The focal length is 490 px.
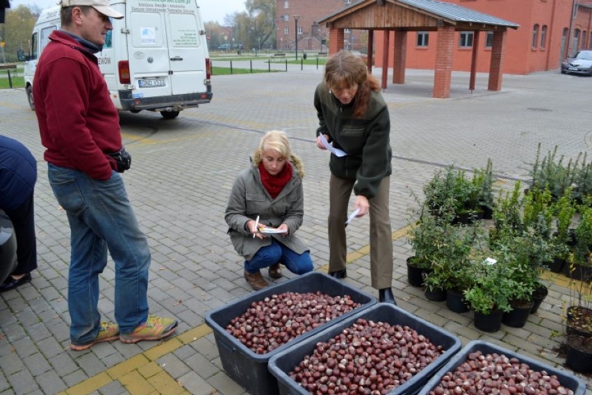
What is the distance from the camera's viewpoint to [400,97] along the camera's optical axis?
17.5 meters

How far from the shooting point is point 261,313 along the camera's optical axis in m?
3.04

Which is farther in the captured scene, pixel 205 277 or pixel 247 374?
pixel 205 277

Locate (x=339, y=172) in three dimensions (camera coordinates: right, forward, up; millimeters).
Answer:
(324, 3668, 184)

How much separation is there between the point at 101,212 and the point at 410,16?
51.0 feet

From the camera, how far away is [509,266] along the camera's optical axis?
11.5ft

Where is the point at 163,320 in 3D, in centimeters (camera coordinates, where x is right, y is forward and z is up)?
(-91, 340, -85)

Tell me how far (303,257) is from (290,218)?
1.09 feet

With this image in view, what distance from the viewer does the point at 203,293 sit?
397 cm

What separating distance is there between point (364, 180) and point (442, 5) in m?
16.7

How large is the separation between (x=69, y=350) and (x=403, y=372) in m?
2.16

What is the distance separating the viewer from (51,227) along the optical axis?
5.46m

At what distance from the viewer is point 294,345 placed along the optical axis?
8.70 ft

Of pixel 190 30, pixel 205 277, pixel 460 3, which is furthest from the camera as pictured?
pixel 460 3

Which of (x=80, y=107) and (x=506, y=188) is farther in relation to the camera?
(x=506, y=188)

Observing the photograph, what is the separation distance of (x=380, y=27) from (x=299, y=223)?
49.8 feet

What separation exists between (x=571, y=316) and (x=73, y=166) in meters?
3.24

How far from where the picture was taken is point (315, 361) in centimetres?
258

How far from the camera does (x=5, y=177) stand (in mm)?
3605

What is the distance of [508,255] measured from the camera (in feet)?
11.4

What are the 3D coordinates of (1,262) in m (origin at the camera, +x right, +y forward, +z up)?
(-2.00, 3.33, -0.44)

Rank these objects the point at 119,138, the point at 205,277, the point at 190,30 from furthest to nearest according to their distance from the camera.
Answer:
1. the point at 190,30
2. the point at 205,277
3. the point at 119,138
